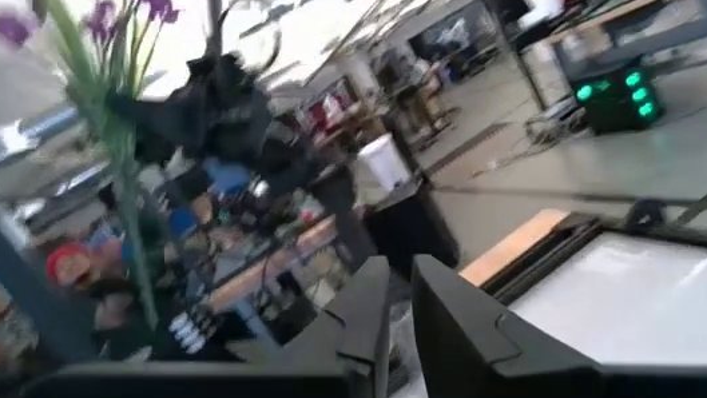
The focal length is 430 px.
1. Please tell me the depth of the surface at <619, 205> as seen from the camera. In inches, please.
94.5 in
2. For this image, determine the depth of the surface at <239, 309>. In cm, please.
196.9 cm
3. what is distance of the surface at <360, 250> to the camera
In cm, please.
68.2 cm
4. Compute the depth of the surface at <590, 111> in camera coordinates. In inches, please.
133.9 in
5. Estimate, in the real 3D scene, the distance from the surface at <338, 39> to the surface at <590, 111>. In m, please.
2.947 m
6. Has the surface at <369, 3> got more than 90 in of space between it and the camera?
yes
